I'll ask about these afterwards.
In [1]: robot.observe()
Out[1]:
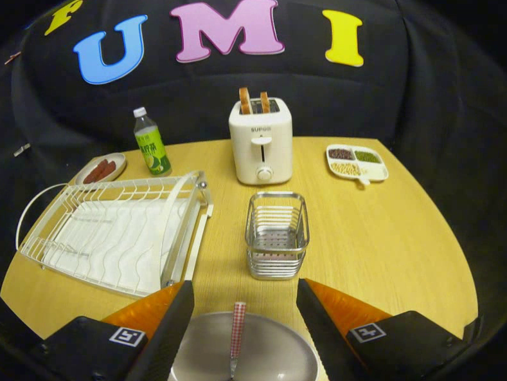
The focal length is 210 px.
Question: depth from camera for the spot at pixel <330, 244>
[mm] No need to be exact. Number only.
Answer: 315

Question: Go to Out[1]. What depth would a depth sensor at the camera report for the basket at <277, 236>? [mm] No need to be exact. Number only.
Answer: 326

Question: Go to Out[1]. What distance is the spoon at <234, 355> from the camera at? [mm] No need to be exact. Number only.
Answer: 171

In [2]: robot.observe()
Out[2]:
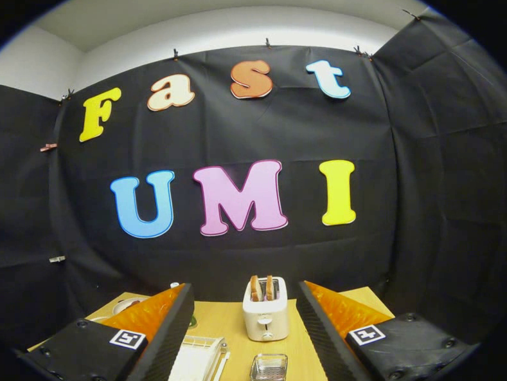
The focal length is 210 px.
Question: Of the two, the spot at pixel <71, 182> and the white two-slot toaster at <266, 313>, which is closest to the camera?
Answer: white two-slot toaster at <266, 313>

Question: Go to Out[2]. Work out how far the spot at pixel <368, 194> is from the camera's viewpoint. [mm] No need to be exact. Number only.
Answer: 820

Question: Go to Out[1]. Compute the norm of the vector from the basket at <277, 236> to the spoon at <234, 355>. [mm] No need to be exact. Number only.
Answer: 215

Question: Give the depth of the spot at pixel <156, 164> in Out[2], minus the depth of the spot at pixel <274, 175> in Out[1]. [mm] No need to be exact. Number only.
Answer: 380

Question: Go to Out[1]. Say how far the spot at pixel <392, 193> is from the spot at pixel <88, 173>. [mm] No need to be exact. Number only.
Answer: 888

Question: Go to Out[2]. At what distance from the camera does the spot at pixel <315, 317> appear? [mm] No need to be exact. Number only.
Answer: 92

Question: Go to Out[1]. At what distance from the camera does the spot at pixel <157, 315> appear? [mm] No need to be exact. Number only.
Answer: 84

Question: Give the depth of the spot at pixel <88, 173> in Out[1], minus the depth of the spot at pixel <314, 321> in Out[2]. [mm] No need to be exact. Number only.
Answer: 462

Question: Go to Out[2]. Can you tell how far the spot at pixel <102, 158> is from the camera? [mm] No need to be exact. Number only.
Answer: 803

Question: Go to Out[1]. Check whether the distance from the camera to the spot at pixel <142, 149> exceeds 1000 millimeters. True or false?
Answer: false

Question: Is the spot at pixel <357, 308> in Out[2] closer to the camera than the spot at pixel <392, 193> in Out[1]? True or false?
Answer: true

